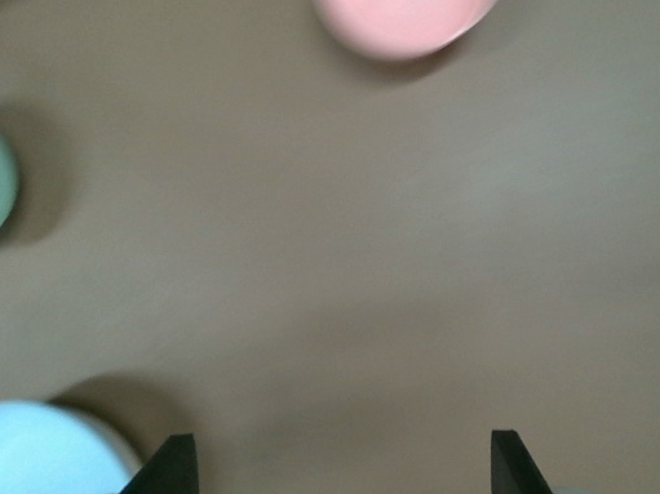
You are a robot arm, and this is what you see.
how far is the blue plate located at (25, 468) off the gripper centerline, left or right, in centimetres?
28.8 centimetres left.
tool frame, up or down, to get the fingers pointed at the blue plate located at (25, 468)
Down.
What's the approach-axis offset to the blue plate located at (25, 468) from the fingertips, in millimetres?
246 millimetres.
